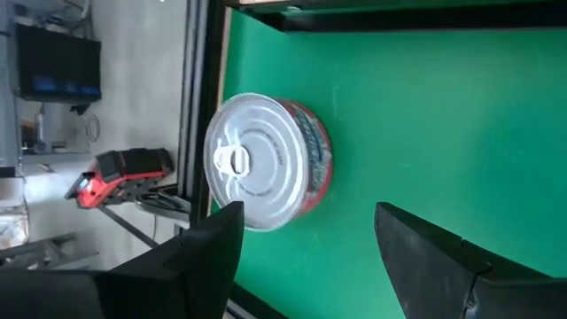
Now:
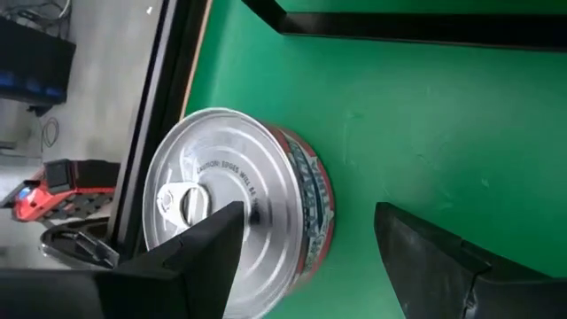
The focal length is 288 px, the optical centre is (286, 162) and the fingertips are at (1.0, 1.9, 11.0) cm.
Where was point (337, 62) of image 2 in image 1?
[328, 50]
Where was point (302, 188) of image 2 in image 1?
[306, 138]
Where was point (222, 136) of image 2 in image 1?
[254, 111]
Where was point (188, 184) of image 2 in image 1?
[233, 146]
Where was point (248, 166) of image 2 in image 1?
[271, 129]
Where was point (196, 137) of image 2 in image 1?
[238, 114]
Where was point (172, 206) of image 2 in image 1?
[224, 162]
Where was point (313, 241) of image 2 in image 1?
[316, 171]
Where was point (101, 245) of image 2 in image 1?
[176, 199]
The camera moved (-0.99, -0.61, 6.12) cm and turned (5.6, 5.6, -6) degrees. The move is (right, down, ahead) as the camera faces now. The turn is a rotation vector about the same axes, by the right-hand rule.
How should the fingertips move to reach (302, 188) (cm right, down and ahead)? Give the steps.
Same point in image 1: (306, 138)
Lens distortion: small
Without the rotation = (306, 138) rotated by (-5.6, -5.6, 6) degrees = (279, 167)
Shift in x = 279 - 302 = -23 px
Pixels from centre = 279 - 286 = -7 px
Depth = (focal length × move right - pixels from centre × move ahead) / shift = (288 × (-0.99) - (-7) × 6.12) / (-23) = (-285.12 - (-42.84)) / (-23) = -242.28 / (-23) = 10.5 cm
Right of the camera = (x - centre x) × depth / focal length = (302 - 286) × 10.5 / 288 = 0.6 cm
Down from the camera = (y - centre y) × depth / focal length = (188 - 162) × 10.5 / 288 = 0.9 cm
Offset = (right, down, depth) - fingertips = (0.6, 0.9, 10.5) - (1.0, 1.9, 11.0) = (-0.4, -1.0, -0.5) cm
Between the fingers? maybe
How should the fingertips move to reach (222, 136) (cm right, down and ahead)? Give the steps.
Same point in image 1: (254, 111)
Lens distortion: small
Without the rotation = (254, 111) rotated by (-5.6, -5.6, 6) degrees = (230, 135)
Shift in x = 230 - 222 = 8 px, too small to triangulate
Depth ≈ 11.6 cm
Right of the camera = (x - centre x) × depth / focal length = (222 - 286) × 11.6 / 288 = -2.6 cm
Down from the camera = (y - centre y) × depth / focal length = (136 - 162) × 11.6 / 288 = -1.0 cm
Offset = (right, down, depth) - fingertips = (-2.6, -1.0, 11.6) - (1.0, 1.9, 11.0) = (-3.6, -2.9, 0.6) cm
Between the fingers? no
